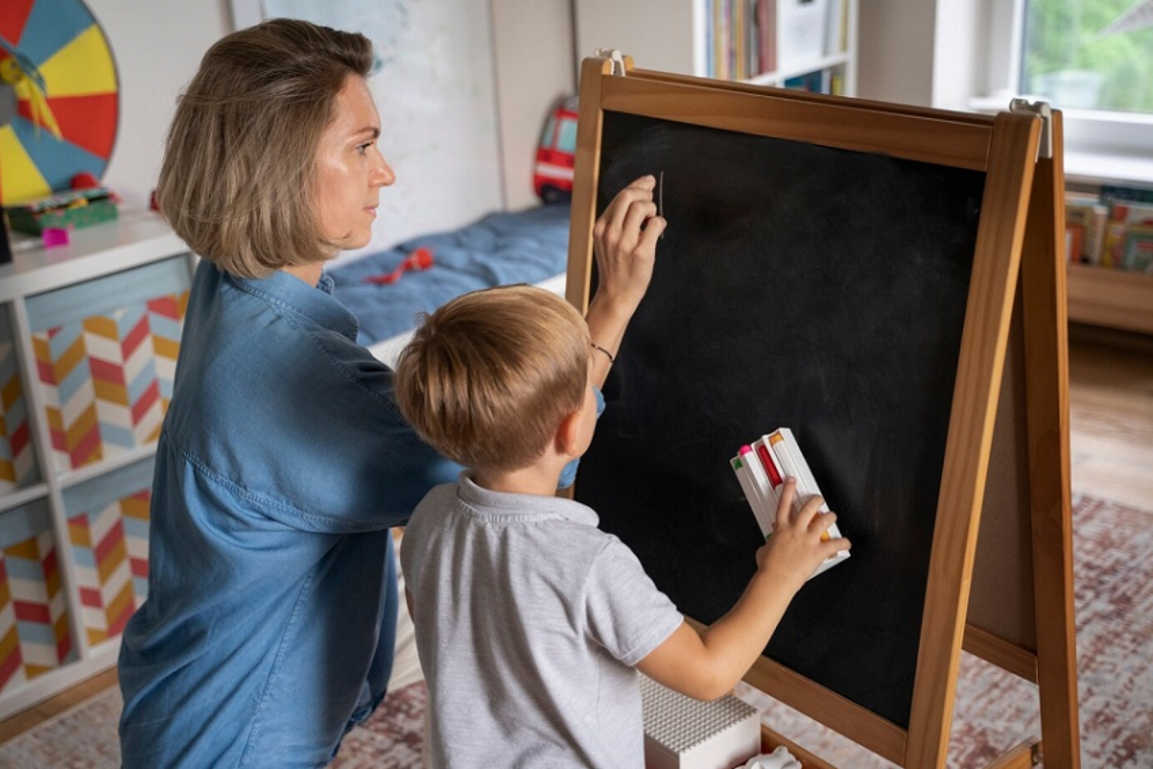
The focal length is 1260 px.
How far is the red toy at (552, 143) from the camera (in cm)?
397.3
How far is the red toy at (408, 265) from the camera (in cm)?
349.4
